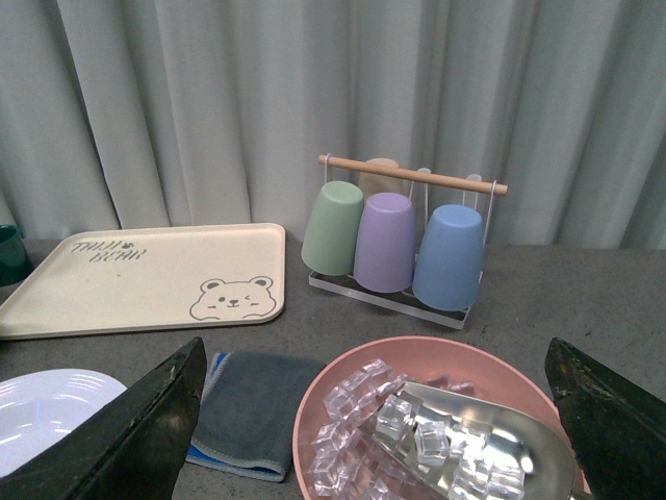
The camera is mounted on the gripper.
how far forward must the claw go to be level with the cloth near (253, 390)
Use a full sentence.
Along the gripper's pointing direction, the cloth lies ahead of the fingertips by 0.228 meters.
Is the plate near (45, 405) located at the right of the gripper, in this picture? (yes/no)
no
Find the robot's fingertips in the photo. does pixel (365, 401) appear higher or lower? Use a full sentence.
Pixel (365, 401) is lower in the photo.
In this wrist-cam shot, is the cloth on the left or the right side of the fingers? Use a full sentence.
Aligning the TCP with the cloth requires a shift to the left.
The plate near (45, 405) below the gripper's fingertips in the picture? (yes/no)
Yes.
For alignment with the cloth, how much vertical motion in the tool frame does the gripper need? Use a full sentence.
In the tool frame, the up-or-down offset from the tool line to the cloth is 0.269 meters down.
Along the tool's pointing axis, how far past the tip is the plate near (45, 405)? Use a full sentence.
The gripper's remaining advance to be level with the plate near (45, 405) is 0.203 meters.
